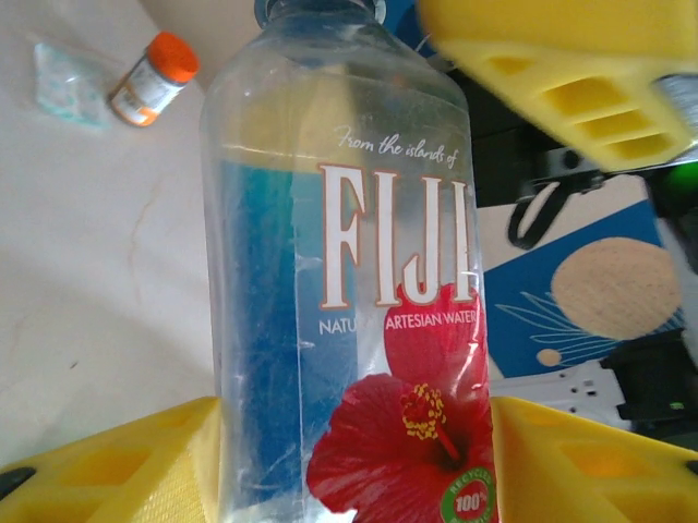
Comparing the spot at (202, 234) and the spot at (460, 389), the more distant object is the spot at (202, 234).
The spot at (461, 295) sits 82mm from the camera.
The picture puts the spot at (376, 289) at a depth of 76mm.
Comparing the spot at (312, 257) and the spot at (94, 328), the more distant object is the spot at (94, 328).
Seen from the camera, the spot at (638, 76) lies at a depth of 60mm.
